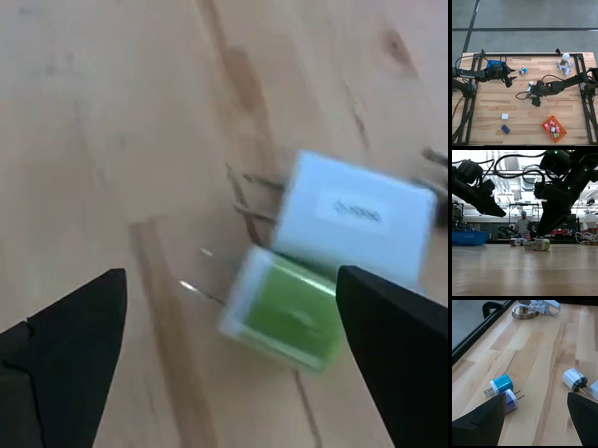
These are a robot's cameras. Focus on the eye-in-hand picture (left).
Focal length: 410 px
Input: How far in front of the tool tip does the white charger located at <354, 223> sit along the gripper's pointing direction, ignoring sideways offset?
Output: About 1 in
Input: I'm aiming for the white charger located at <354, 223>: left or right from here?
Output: Right
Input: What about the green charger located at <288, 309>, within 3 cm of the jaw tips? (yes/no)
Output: Yes
